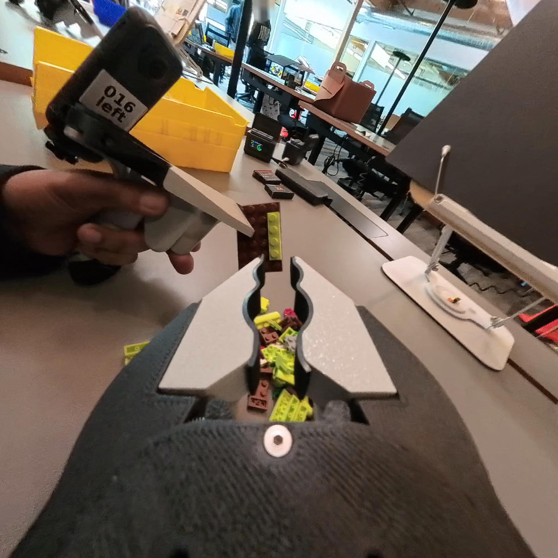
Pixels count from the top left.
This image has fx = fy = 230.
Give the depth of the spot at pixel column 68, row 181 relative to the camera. around 0.159 m
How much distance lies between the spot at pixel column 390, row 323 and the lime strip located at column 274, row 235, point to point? around 0.247 m
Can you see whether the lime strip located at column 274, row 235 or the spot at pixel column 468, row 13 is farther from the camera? the spot at pixel column 468, row 13
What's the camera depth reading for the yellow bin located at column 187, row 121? around 0.373 m
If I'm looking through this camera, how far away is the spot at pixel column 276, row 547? around 0.037 m
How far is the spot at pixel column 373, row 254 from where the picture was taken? around 0.460 m
